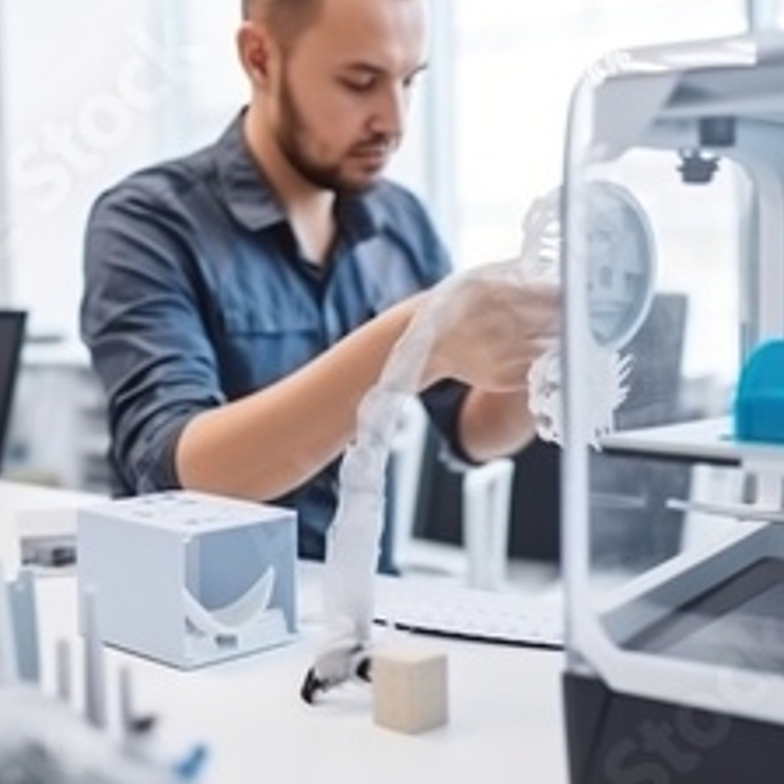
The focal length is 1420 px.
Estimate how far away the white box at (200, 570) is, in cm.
125.7
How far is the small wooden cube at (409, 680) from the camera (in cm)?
111.1
